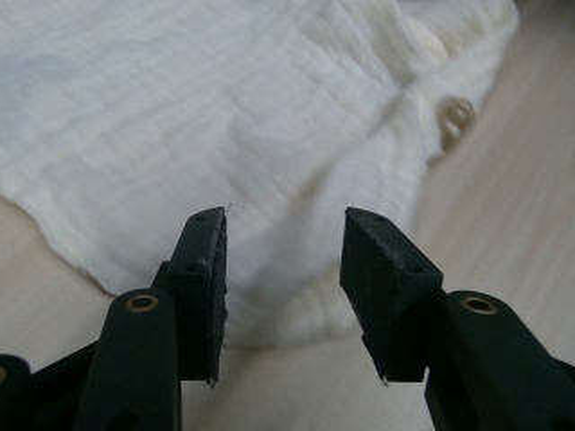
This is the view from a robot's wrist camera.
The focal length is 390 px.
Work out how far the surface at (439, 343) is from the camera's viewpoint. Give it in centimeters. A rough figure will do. 7cm
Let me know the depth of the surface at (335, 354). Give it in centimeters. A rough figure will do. 14cm
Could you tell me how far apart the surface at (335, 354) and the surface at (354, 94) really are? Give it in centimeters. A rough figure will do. 13cm
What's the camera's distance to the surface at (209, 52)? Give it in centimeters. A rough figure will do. 21cm
